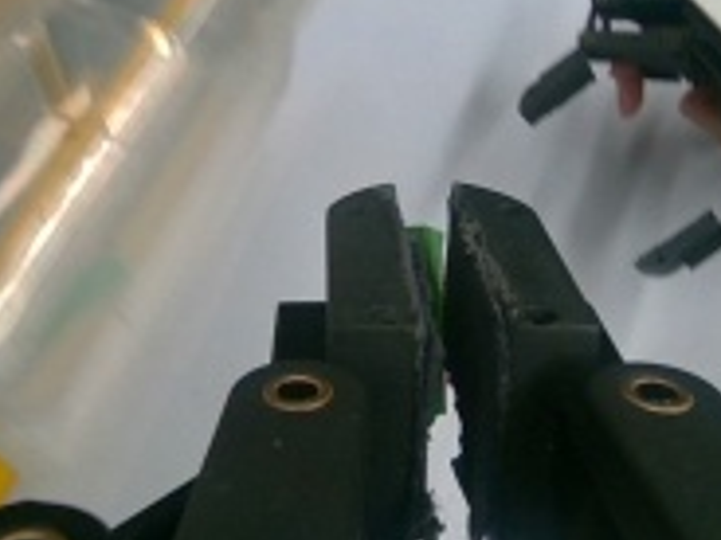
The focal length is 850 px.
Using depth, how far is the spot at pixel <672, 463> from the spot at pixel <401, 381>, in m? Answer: approx. 0.025 metres
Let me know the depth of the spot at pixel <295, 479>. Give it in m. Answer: approx. 0.063 metres
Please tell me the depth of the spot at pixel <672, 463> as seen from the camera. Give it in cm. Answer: approx. 6.4 centimetres
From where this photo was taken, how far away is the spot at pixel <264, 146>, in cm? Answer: approx. 46.1 centimetres
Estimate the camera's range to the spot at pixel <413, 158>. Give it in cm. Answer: approx. 46.7 centimetres
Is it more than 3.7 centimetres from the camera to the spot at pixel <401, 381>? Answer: yes
